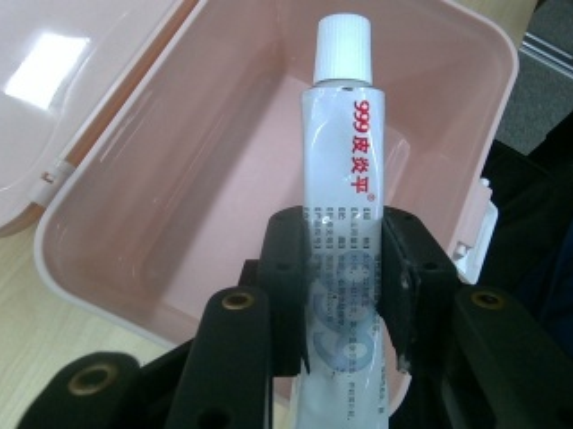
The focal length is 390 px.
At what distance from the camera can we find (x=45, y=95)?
30.1cm

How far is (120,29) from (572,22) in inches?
53.63

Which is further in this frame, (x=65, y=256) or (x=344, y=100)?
(x=65, y=256)

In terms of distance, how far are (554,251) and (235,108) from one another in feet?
1.041

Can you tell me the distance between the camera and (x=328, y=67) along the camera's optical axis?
0.100 metres

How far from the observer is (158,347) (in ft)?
0.869

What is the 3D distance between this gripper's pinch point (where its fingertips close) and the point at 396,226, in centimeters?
2.3

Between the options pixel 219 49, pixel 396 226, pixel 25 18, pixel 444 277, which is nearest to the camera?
pixel 444 277

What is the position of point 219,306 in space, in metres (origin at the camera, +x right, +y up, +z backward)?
(-0.012, -0.016, -0.070)

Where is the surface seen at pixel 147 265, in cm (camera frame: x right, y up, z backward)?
(-9.6, -3.6, -27.5)

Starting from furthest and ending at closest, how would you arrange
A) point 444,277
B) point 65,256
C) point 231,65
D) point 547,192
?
point 547,192
point 231,65
point 65,256
point 444,277

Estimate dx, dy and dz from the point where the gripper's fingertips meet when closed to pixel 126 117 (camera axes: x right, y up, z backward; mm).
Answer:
(-84, 50, -58)

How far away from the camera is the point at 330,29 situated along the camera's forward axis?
103 mm

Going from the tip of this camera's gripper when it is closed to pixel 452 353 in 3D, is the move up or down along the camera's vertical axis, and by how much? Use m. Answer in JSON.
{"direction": "down", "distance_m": 0.019}

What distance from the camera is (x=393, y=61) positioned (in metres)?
0.256

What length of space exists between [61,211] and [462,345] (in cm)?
15.3

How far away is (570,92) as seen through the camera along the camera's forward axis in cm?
109.3

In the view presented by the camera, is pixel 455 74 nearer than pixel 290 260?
No

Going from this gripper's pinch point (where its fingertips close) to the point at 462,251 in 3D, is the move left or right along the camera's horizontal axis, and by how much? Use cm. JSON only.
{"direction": "right", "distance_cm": 6.4}

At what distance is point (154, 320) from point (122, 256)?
0.217 feet

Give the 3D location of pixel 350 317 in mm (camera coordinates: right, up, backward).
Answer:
(16, -26, -96)

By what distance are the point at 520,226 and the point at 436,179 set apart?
0.167 meters

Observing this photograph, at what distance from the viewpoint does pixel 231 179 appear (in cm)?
29.7

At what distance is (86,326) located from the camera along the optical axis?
0.263 m

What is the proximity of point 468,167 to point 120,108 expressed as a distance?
0.167 metres

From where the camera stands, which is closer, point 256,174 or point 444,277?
point 444,277

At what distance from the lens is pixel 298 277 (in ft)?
0.249
